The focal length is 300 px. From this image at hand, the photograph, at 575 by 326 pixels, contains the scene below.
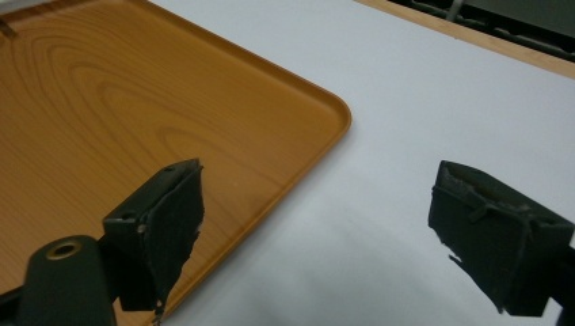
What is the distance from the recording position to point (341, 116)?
252 millimetres

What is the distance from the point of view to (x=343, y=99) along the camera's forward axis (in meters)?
0.276

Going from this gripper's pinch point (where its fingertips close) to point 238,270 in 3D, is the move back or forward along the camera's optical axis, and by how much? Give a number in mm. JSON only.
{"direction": "forward", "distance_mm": 57}

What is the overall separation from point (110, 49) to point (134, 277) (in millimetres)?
310

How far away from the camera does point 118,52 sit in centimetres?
29.8

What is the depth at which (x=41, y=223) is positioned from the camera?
17.8cm

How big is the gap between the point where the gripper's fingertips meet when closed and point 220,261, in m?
0.086

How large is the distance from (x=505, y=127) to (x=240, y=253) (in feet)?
0.853

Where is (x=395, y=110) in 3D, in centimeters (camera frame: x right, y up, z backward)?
(10.1, 4.9, -27.1)

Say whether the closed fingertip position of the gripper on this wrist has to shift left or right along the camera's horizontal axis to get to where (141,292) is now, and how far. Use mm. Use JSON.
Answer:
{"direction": "left", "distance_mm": 43}

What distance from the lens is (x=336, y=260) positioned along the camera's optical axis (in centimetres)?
17.8

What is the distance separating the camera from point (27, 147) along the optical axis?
21.5 cm

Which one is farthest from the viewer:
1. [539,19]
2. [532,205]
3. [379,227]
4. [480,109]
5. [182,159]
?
[539,19]

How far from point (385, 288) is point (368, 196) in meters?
0.063

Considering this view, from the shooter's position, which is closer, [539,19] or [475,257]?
[475,257]

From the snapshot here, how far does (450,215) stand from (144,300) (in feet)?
0.275

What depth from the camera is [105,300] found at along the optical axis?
0.048 metres

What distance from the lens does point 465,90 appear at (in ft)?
0.982

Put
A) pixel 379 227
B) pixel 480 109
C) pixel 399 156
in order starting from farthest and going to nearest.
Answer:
pixel 480 109
pixel 399 156
pixel 379 227

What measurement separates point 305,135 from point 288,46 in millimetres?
143

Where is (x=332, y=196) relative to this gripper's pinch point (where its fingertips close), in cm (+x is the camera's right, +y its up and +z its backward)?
(2.4, -1.5, -9.4)

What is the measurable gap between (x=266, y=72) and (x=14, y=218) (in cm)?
22.0

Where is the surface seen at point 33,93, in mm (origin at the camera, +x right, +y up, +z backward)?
(-217, 61, -251)

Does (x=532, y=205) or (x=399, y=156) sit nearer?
(x=532, y=205)

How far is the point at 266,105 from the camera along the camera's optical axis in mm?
260

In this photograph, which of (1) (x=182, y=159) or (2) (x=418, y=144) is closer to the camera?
(1) (x=182, y=159)

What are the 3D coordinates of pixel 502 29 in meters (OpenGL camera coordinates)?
(1.185, 0.737, -1.600)
